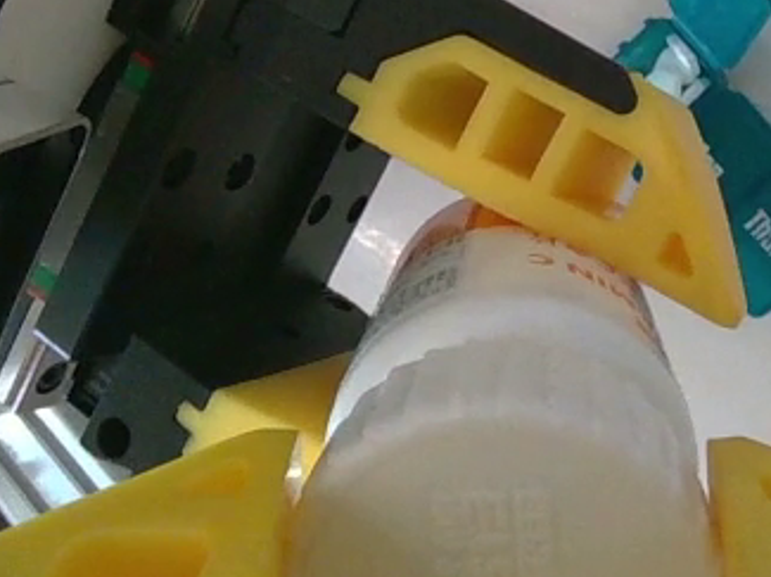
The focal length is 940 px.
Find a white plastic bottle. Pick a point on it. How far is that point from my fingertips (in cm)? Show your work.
Where the fingertips would meet: at (508, 485), depth ≈ 9.4 cm
White plastic bottle: at (504, 556), depth ≈ 7.7 cm
Ahead = object depth − fingertip depth = 7.7 − 9.4 = -1.7 cm
Right of the fingertips ≈ -0.1 cm
Down from the fingertips ≈ 0.0 cm
Straight-line distance = √(ahead² + right² + down²) = √((-1.7)² + (-0.1)² + 0.0²) = 1.7 cm
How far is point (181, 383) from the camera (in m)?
0.133
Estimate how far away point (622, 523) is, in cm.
7.7
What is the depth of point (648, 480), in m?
0.077
